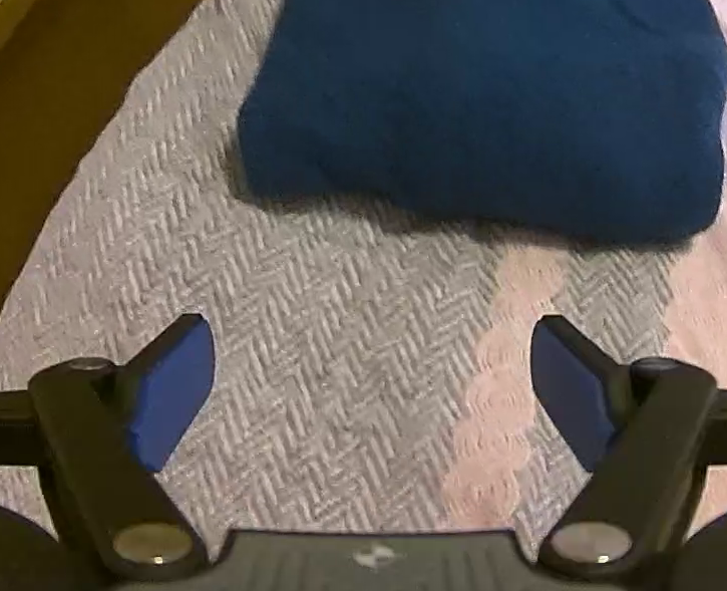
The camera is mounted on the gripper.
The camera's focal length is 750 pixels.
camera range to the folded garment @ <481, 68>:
43.6 cm
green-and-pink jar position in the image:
Not found
